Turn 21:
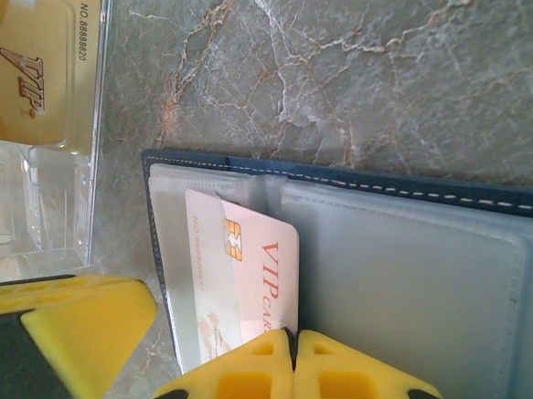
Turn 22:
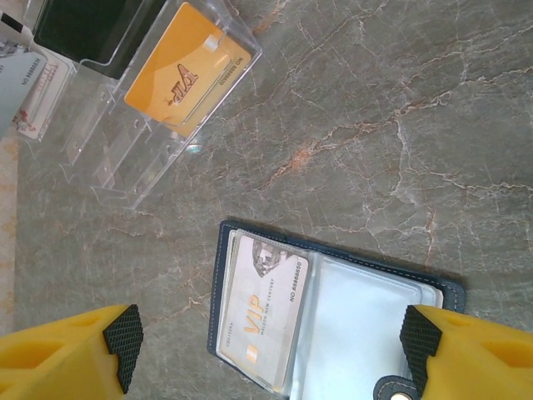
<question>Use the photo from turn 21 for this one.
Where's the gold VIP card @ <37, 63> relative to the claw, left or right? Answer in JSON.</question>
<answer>{"answer": "left"}</answer>
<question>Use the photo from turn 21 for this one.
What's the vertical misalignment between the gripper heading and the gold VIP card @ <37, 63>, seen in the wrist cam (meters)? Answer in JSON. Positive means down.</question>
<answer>{"down_m": -0.064}</answer>
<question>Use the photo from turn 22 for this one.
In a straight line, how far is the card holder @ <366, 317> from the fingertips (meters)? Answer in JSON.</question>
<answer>{"answer_m": 0.097}</answer>
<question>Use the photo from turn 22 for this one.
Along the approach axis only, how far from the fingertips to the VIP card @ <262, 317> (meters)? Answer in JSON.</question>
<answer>{"answer_m": 0.087}</answer>
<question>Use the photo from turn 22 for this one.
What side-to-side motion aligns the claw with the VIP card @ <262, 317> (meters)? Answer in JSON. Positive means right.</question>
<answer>{"right_m": -0.005}</answer>
